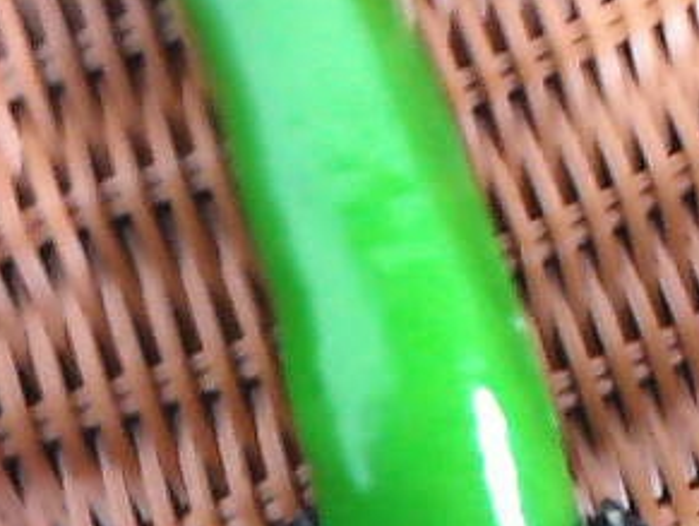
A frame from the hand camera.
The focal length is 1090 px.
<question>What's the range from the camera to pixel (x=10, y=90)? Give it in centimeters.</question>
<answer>~15.2 centimeters</answer>
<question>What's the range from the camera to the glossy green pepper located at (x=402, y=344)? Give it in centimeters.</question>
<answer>~11.5 centimeters</answer>
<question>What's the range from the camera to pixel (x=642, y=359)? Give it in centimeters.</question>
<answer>~15.0 centimeters</answer>
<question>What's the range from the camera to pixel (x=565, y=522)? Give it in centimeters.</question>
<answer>~11.5 centimeters</answer>
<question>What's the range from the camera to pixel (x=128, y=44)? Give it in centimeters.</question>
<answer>~15.2 centimeters</answer>
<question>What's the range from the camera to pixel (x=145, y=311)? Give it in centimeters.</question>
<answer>~15.4 centimeters</answer>
